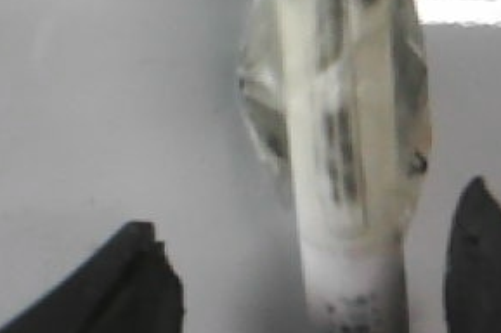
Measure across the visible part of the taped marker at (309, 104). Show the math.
Physical size ≈ 2.6 cm
Endpoints: (245, 109), (428, 97)
Size in the image = √((428 − 245)² + (109 − 97)²) = 183 px
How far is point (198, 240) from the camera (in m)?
0.139
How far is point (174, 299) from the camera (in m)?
0.122
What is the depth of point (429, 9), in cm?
14.4
